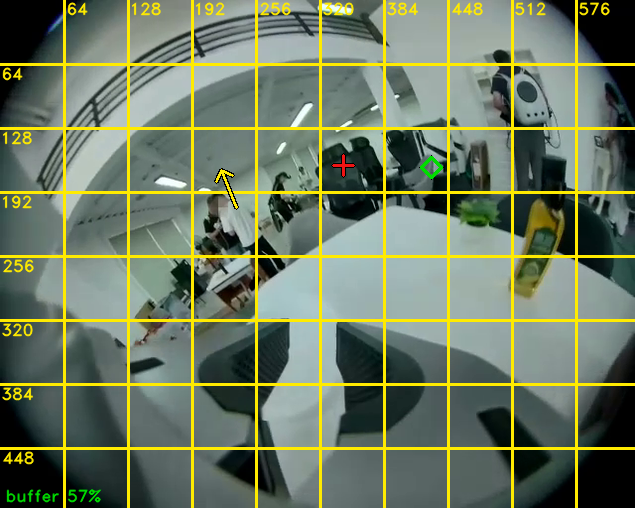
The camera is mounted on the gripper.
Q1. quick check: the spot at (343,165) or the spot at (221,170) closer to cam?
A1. the spot at (343,165)

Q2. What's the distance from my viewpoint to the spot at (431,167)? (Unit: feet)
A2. approx. 2.9 feet

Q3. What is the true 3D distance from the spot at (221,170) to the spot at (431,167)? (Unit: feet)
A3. approx. 18.2 feet

